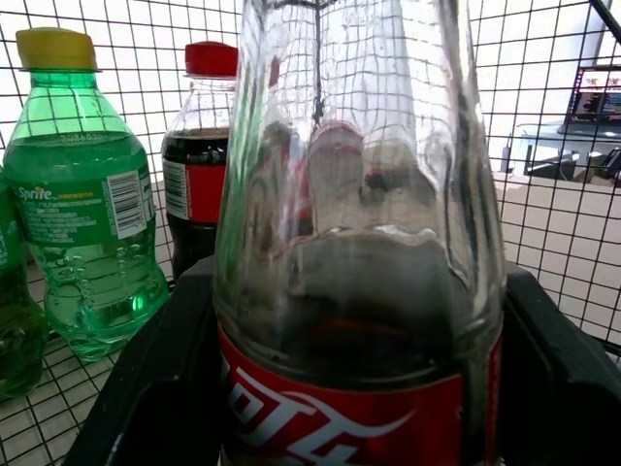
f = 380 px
the spot at (42, 158) depth estimate ... 16.1 cm
estimated depth of the spot at (91, 311) ... 19.0 cm
the spot at (75, 51) depth from viewpoint ... 16.5 cm
